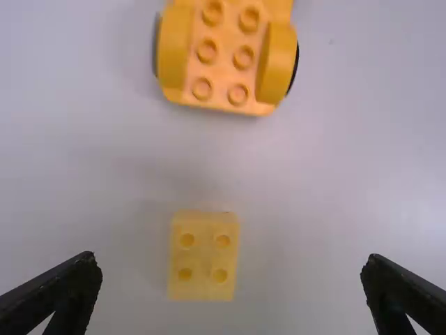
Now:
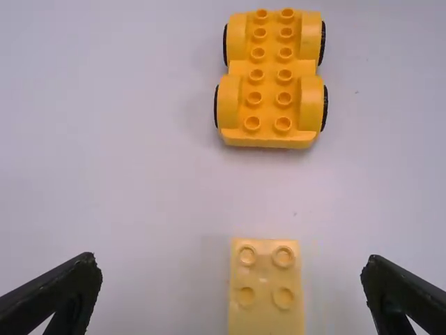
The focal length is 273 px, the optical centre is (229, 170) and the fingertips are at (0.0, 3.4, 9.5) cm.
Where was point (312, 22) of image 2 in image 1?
out of view
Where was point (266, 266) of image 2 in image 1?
[206, 247]
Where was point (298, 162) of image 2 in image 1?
[252, 127]
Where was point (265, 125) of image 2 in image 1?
[218, 91]
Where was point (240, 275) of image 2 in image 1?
[181, 256]
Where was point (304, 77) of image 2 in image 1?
[275, 27]
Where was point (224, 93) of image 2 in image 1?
[168, 38]
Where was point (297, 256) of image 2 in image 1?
[235, 241]
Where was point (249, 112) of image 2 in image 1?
[199, 69]
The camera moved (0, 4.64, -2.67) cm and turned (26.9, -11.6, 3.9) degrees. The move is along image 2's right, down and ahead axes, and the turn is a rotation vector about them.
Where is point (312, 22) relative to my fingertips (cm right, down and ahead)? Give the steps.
In image 1: out of view, so can't triangulate
Depth by eye: about 15.6 cm
Right of the camera = (x - centre x) * depth / focal length = (312 - 229) * 15.6 / 273 = 4.7 cm
Down from the camera = (y - centre y) * depth / focal length = (22 - 170) * 15.6 / 273 = -8.5 cm
From the fingertips = (right, down, depth) - fingertips = (4.7, -8.5, 15.6) - (0.0, 3.4, 9.5) = (4.7, -11.9, 6.1) cm
Between the fingers? no
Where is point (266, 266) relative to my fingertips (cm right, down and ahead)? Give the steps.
In image 1: (206, 247)
Lens distortion: small
With the camera's turn undone = (206, 247) rotated by (-26.9, 11.6, -3.9) degrees = (277, 423)
Shift in y = 423 - 266 = 157 px
Pixels from centre = 423 - 170 = 253 px
Depth = (focal length * move down - pixels from centre * move ahead) / shift = (273 * 4.64 - 253 * (-2.67)) / 157 = (1266.72 - (-675.51)) / 157 = 1942.23 / 157 = 12.4 cm
Right of the camera = (x - centre x) * depth / focal length = (266 - 229) * 12.4 / 273 = 1.7 cm
Down from the camera = (y - centre y) * depth / focal length = (266 - 170) * 12.4 / 273 = 4.4 cm
From the fingertips = (right, down, depth) - fingertips = (1.7, 4.4, 12.4) - (0.0, 3.4, 9.5) = (1.7, 1.0, 2.9) cm
Between the fingers? no
